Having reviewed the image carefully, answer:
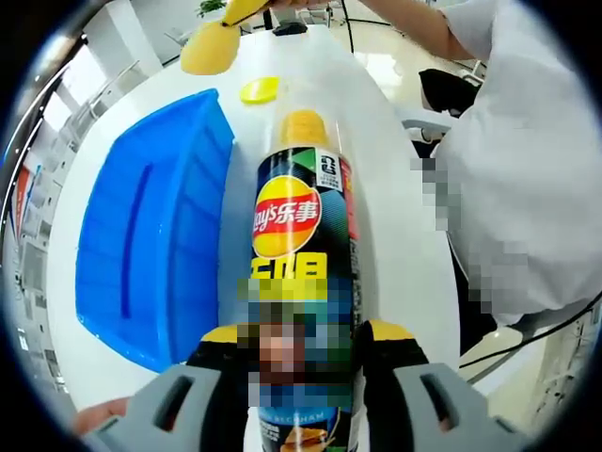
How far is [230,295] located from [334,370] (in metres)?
0.108

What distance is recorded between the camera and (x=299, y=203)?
0.319 ft

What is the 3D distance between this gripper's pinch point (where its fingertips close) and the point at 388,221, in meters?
0.098

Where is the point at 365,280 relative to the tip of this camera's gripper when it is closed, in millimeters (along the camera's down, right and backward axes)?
(-11, 48, -22)

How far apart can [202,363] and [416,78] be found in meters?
1.975

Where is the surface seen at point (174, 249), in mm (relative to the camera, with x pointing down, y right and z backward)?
(12, -78, -98)

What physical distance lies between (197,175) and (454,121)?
49.6 cm

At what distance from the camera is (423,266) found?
14.4 cm

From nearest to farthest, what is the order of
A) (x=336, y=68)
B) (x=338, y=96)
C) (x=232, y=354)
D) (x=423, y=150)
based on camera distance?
(x=232, y=354) < (x=338, y=96) < (x=336, y=68) < (x=423, y=150)

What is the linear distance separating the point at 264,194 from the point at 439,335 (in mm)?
176

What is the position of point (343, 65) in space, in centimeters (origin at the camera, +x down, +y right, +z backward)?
(-28.0, 6.3, -24.9)

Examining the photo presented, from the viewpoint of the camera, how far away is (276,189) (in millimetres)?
103

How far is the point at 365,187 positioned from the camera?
0.171 metres

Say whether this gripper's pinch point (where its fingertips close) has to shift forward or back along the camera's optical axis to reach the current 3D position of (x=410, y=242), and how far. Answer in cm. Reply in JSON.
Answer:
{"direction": "forward", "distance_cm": 2.7}

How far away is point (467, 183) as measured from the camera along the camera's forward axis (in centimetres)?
16.7

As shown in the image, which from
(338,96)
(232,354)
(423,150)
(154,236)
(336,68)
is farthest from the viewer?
(423,150)

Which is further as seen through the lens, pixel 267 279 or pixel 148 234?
pixel 148 234

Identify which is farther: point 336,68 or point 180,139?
point 336,68

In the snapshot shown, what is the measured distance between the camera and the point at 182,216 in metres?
0.108

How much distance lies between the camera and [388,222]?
0.521ft

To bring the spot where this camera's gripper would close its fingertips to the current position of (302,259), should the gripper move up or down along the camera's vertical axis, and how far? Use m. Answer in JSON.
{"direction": "up", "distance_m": 0.037}

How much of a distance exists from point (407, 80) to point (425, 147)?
1424 mm

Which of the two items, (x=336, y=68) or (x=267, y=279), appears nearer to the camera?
(x=267, y=279)

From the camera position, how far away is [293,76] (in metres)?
0.243

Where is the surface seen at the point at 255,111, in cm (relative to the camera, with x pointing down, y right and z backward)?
(-15.2, -6.7, -21.9)

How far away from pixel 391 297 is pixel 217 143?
0.666ft

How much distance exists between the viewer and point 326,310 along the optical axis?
0.083 m
